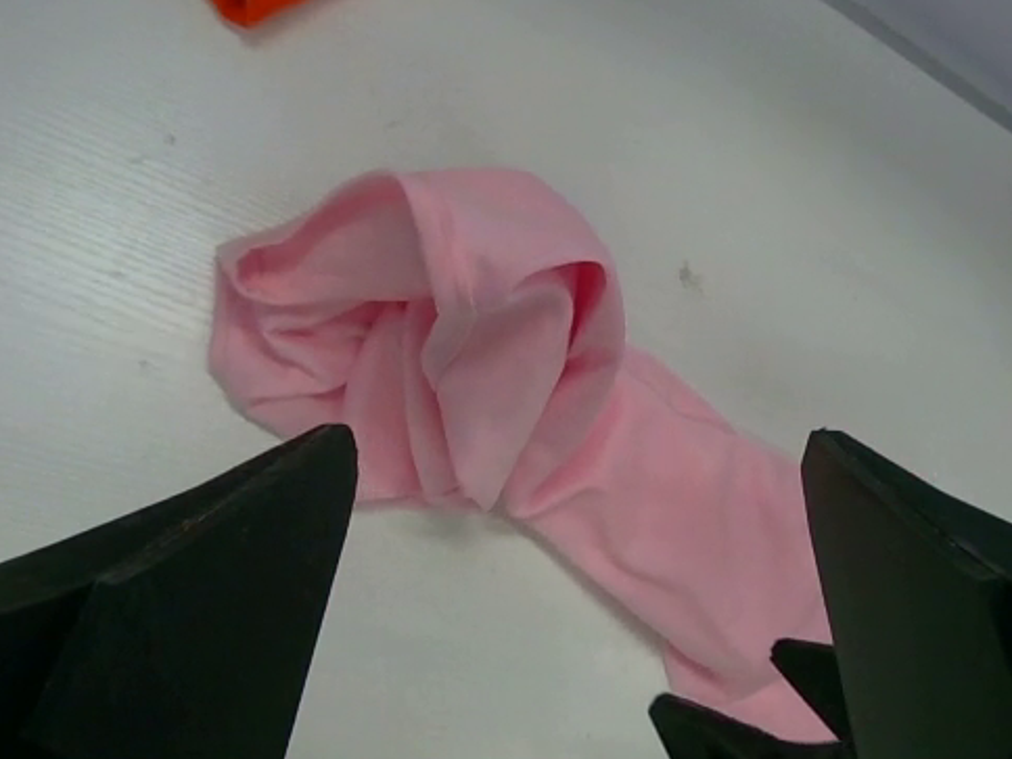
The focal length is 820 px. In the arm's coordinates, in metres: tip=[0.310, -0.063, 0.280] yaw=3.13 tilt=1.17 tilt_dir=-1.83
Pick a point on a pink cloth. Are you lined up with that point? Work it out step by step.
Pink cloth: pixel (486, 402)
Where the gripper would land, going straight down: (302, 498)
Error right in the picture ≈ 0.048 m
Error up in the picture ≈ 0.035 m
Picture right, in the arm's axes = (cos(yaw), sin(yaw)) = (cos(3.13), sin(3.13)) = (-1.000, 0.012)
Picture up, in the arm's axes = (-sin(yaw), cos(yaw)) = (-0.012, -1.000)
Move = error right × picture right + error up × picture up = 0.048 × (-1.000, 0.012) + 0.035 × (-0.012, -1.000) = (-0.048, -0.034) m
Target = tip + move = (0.310, -0.063) + (-0.048, -0.034) = (0.262, -0.097) m
Distance to move = √((-0.048)² + (-0.034)²) = 0.059 m
Lined up (within 0.02 m)? 0.059 ≥ 0.02, so no
